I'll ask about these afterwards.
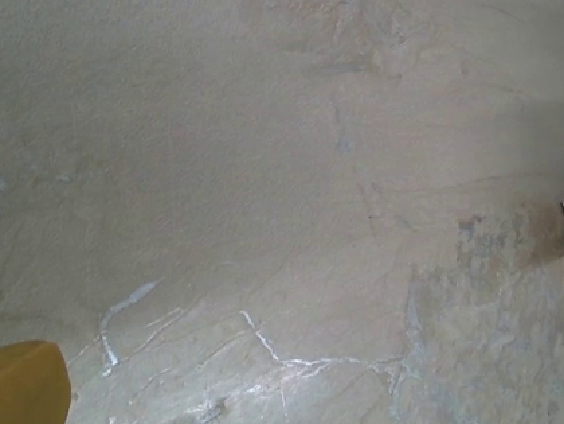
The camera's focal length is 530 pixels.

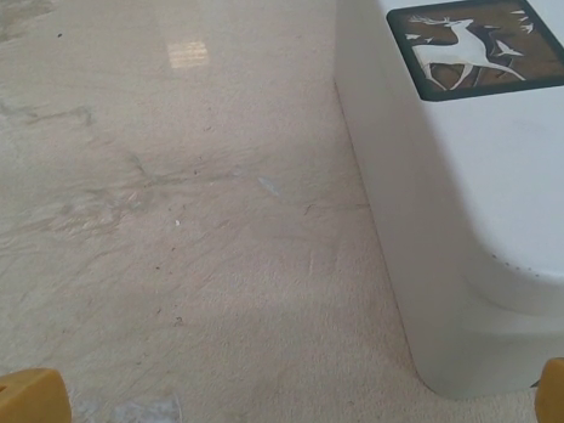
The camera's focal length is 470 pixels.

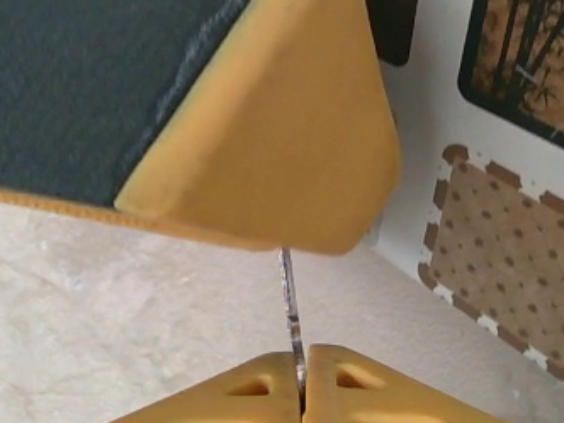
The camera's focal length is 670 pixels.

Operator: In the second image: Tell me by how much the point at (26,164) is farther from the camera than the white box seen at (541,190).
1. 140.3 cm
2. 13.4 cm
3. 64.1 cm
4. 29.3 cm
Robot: 2.
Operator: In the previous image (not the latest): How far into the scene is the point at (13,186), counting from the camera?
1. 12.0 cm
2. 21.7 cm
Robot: 2.
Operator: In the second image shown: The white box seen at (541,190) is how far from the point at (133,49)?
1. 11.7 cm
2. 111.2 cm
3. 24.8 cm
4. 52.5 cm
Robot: 3.
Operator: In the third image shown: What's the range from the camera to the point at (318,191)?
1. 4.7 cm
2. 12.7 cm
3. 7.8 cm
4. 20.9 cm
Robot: 3.
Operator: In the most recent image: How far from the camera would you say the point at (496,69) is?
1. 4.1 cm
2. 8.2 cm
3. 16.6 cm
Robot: 2.
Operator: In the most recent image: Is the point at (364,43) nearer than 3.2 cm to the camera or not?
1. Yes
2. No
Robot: 2.
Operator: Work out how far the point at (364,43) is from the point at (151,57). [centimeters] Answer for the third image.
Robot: 2.6 cm
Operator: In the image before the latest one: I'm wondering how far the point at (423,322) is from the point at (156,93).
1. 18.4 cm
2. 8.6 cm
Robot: 1.
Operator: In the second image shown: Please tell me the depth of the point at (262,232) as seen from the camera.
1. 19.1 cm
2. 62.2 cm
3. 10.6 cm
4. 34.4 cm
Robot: 1.
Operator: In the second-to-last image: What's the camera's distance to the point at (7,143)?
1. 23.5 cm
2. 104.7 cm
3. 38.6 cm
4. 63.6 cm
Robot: 1.
